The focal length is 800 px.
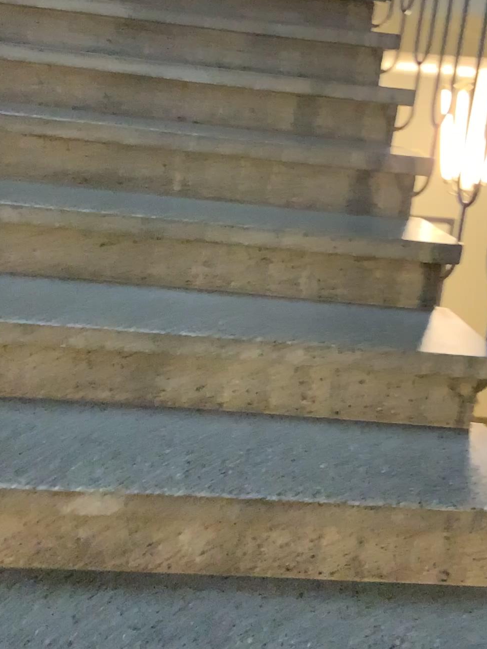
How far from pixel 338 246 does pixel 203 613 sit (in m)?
0.86

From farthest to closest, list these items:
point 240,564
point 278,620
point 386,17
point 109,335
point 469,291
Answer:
point 386,17 > point 469,291 > point 109,335 > point 240,564 > point 278,620

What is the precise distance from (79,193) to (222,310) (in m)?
0.50

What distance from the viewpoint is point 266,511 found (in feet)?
4.37

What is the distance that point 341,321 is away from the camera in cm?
170

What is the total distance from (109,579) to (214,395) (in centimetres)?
40

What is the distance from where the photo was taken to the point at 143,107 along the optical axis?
7.39ft

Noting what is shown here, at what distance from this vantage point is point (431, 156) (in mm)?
2167

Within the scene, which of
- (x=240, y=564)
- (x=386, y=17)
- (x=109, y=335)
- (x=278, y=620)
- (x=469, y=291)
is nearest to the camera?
(x=278, y=620)

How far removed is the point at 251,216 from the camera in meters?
1.93

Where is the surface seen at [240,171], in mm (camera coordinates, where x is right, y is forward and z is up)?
(-7, 2042, 396)

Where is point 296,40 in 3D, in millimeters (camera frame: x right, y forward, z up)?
(172, 2511, 914)

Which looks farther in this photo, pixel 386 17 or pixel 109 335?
pixel 386 17

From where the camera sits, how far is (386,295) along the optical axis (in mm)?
1874

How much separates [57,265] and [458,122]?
102 centimetres

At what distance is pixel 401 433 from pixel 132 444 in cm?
54

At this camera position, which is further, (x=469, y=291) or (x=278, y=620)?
(x=469, y=291)

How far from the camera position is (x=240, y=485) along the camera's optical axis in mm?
1330

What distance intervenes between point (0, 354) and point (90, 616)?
53cm

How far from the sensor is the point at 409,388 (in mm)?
1603

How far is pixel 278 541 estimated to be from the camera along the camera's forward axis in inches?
53.9

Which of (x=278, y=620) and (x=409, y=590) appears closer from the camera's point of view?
(x=278, y=620)

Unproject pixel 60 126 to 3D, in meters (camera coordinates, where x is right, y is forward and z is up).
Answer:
(-0.46, 1.96, 0.49)
